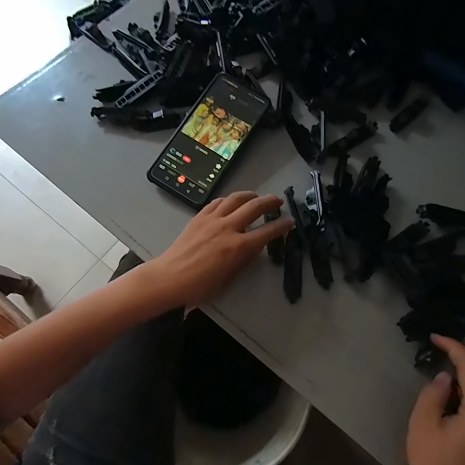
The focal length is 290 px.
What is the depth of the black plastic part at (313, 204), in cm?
33.4
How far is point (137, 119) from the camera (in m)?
0.37
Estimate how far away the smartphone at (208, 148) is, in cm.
35.4
